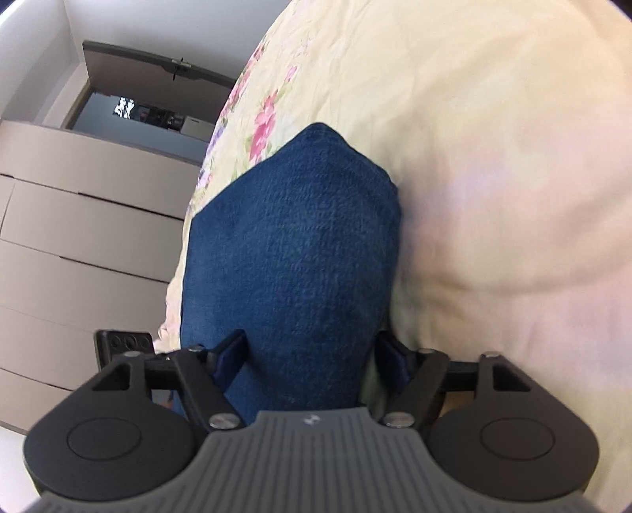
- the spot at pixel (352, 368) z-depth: 10.8cm.
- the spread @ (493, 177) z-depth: 11.0cm.
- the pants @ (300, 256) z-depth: 11.0cm.
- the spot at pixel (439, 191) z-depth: 13.8cm.
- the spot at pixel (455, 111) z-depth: 13.3cm.
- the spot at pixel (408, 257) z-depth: 14.9cm.
